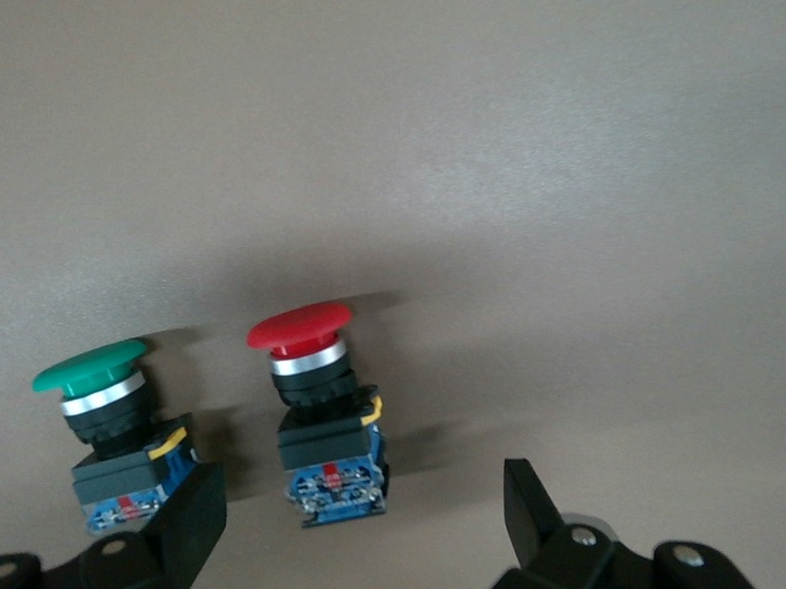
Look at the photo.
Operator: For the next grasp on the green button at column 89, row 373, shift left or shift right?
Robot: Left
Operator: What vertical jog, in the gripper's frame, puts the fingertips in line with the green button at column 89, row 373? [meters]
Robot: Up: 0.028 m
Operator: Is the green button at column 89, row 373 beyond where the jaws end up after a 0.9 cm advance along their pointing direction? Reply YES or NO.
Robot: YES
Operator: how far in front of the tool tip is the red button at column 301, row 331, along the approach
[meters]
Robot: About 0.015 m
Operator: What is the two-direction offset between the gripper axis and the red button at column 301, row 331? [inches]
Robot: Left: 0.9 in and up: 1.8 in
